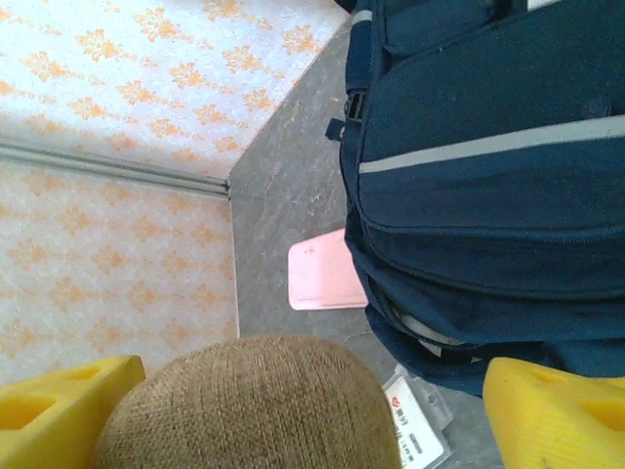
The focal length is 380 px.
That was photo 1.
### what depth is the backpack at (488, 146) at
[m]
about 0.235 m

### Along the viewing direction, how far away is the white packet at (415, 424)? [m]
about 0.358 m

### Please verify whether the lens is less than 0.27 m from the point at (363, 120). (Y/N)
N

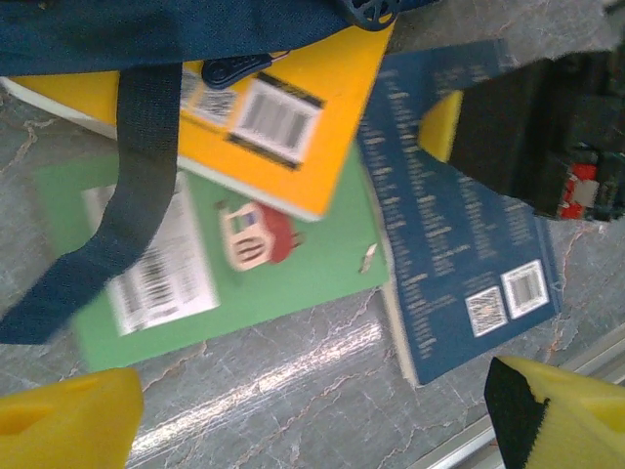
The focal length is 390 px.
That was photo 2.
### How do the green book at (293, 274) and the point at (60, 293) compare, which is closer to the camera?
the point at (60, 293)

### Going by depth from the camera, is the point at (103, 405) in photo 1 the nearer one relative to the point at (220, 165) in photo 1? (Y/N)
Y

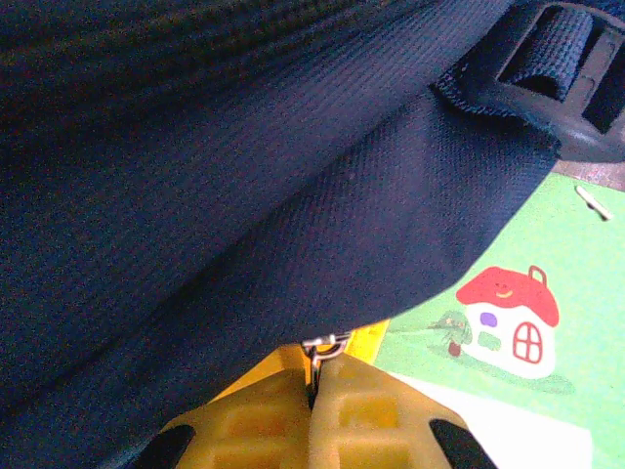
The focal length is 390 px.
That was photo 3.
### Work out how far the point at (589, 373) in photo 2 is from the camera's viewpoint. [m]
about 0.272 m

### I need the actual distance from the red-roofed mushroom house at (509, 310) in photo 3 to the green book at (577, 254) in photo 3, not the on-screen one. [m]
about 0.036 m

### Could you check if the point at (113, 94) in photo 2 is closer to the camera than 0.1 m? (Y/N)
N

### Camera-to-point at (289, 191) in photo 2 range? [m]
about 0.174 m

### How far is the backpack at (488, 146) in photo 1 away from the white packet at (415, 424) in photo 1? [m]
about 0.265 m

